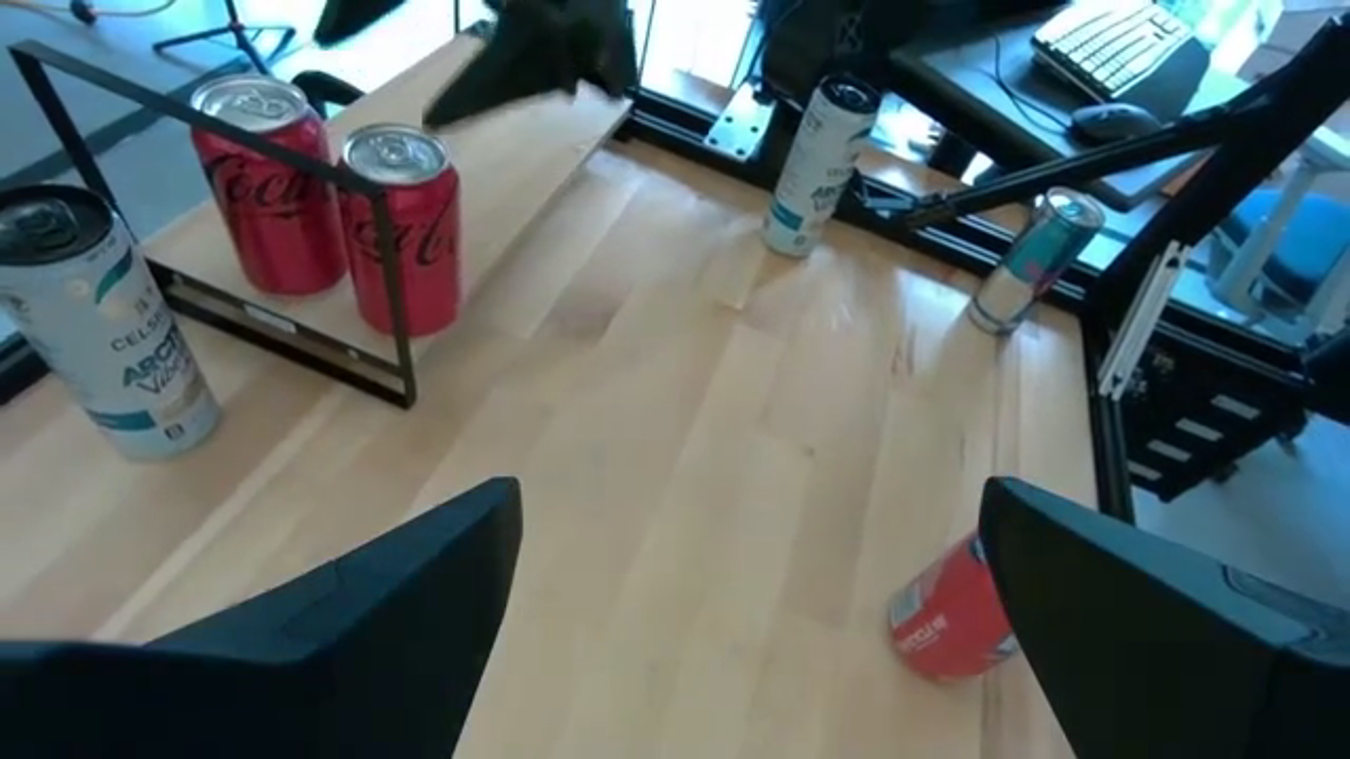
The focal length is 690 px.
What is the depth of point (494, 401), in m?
0.481
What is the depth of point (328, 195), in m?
0.399
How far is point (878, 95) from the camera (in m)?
0.566
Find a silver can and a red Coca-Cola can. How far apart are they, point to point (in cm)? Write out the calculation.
Silver can: at (1066, 222), depth ≈ 56.7 cm
Red Coca-Cola can: at (279, 203), depth ≈ 38.0 cm
Difference across the image ≈ 54.9 cm
Depth difference = 56.7 - 38.0 = 18.7 cm
Straight-line distance = sqrt(difference across the image^2 + depth difference^2) = sqrt(54.9^2 + 18.7^2) = 58.0 cm
